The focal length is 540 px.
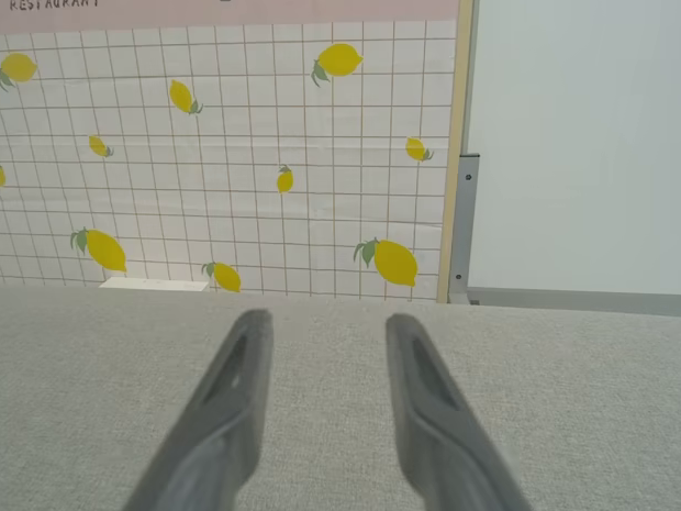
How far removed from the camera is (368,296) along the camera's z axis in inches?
41.38

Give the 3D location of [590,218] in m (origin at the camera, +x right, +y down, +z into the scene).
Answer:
(0.494, -0.072, 1.105)

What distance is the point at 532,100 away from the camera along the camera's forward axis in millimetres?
1036

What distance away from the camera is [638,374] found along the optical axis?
0.399 meters

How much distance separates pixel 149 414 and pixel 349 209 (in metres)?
0.697

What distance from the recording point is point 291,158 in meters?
0.975

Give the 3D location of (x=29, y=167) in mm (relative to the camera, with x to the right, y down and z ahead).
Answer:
(-617, -174, 1043)

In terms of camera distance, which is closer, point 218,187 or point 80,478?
point 80,478

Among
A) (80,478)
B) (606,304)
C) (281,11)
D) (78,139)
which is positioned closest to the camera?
(80,478)

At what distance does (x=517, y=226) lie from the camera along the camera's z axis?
1127mm

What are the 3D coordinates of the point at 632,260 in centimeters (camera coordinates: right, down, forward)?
(59.0, 1.3, 112.8)

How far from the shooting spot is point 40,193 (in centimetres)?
106.3

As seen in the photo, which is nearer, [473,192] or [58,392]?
[58,392]

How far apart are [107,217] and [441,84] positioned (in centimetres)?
68.0

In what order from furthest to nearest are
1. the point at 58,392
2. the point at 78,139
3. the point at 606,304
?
the point at 606,304 → the point at 78,139 → the point at 58,392

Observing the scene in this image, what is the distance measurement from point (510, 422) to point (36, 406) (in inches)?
12.14

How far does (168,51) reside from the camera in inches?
36.72

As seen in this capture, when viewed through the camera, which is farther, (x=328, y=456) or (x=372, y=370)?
(x=372, y=370)

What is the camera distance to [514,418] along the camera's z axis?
1.122 ft

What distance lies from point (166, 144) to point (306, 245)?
321 mm

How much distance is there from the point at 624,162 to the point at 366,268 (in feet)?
1.733

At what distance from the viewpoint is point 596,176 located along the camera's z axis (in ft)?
3.524

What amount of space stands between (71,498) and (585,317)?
0.428 meters
